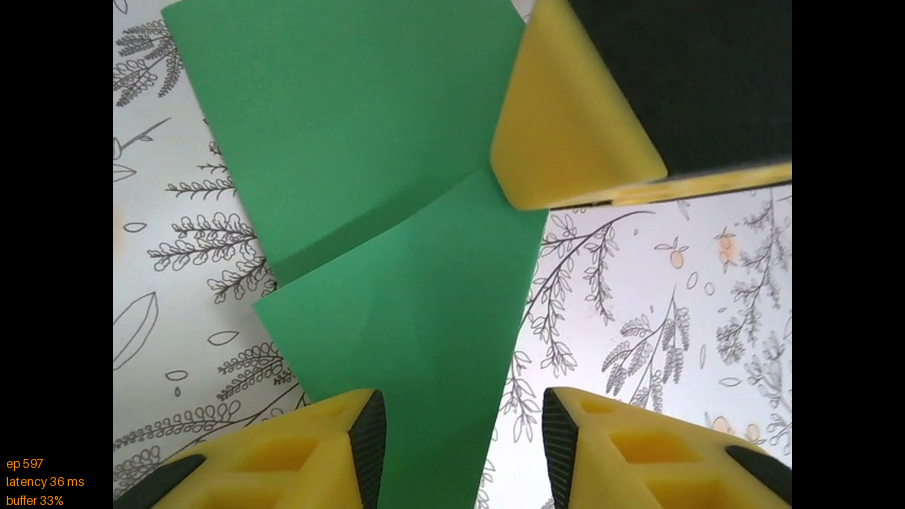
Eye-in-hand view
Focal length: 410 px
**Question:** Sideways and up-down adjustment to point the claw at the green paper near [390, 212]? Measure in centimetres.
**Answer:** Left: 2.3 cm; up: 2.7 cm

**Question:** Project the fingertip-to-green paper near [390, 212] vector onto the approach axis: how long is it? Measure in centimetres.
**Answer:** 5.5 cm

